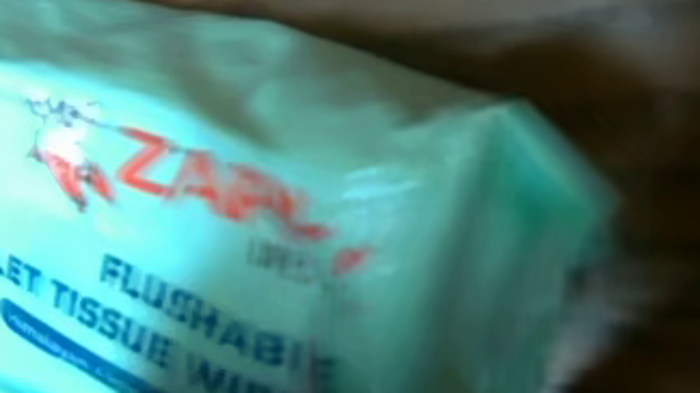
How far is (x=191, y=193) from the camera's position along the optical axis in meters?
0.078

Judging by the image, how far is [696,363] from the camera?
0.268 feet

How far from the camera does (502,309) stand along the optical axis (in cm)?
7.7

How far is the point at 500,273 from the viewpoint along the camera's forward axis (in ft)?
0.245

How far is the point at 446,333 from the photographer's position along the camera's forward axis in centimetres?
7.4

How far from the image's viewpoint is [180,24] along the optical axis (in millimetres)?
90

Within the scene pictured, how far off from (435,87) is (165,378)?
1.87 inches

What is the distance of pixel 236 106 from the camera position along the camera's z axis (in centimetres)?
7.8

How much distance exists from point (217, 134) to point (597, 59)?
0.135 ft

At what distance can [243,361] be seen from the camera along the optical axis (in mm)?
80

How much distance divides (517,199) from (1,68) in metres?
0.064

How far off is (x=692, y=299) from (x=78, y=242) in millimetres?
73

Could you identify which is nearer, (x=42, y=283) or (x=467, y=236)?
(x=467, y=236)

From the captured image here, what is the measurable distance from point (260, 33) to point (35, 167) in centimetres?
3.2

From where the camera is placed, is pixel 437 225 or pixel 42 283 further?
pixel 42 283

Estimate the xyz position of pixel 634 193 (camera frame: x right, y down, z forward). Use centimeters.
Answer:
(3.2, 0.0, 7.7)

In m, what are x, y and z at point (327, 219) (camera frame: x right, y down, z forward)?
(-0.002, 0.002, 0.072)

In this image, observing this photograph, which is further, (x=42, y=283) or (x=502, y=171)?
(x=42, y=283)

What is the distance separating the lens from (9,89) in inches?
3.42

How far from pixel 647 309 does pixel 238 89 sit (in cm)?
5.4

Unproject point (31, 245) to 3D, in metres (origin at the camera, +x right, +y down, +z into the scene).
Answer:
(-0.041, 0.006, 0.091)
